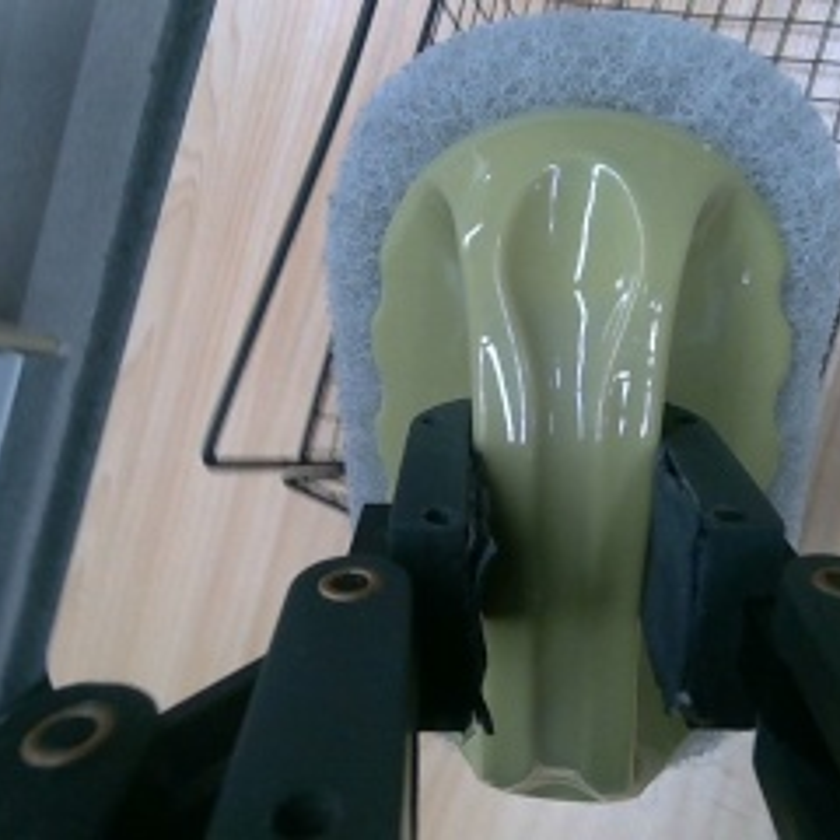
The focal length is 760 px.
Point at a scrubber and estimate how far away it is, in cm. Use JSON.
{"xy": [586, 243], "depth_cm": 8.8}
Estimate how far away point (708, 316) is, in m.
0.11
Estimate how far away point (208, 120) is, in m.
0.40
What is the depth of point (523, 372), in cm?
9.0
